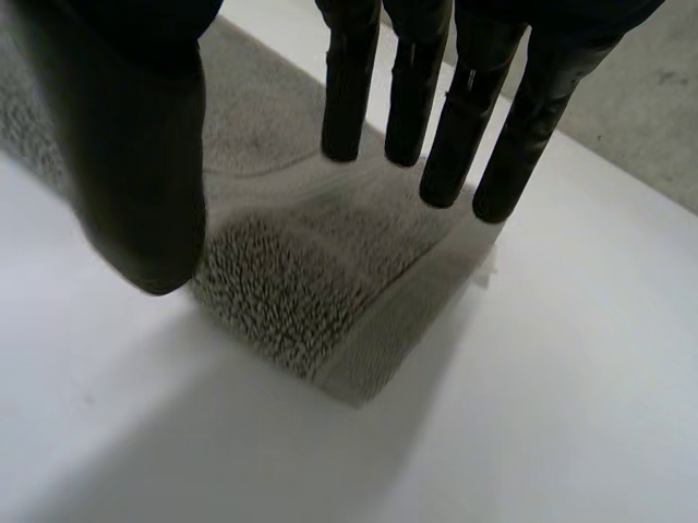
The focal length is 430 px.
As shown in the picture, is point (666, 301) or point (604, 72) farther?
point (604, 72)

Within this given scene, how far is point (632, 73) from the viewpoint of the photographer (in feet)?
1.632

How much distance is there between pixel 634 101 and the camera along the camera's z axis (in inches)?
19.98

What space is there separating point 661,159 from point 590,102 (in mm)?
109

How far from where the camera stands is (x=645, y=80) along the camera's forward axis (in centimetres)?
49.4

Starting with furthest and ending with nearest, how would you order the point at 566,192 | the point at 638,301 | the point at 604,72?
the point at 604,72 > the point at 566,192 > the point at 638,301

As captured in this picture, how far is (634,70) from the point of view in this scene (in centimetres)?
49.5

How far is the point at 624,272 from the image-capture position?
333 millimetres

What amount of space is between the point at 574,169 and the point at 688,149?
15.6cm

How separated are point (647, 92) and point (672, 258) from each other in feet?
0.745

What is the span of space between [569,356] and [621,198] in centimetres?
29.3

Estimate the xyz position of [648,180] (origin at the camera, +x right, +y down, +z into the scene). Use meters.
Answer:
(0.380, -0.097, 0.533)

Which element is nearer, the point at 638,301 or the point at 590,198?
the point at 638,301

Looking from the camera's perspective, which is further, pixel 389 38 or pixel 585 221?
pixel 389 38

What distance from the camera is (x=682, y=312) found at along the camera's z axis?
1.063 ft

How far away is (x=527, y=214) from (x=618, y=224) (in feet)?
0.412

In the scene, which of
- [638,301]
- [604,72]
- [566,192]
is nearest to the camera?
[638,301]

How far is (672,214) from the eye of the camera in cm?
48.8

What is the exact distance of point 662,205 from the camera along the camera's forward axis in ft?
1.628

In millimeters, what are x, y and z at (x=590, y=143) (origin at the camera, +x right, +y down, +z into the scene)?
(316, -148, 549)

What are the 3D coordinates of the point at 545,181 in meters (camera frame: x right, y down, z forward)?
(0.193, -0.074, 0.412)

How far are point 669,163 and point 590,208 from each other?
0.203m

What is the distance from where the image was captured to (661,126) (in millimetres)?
504
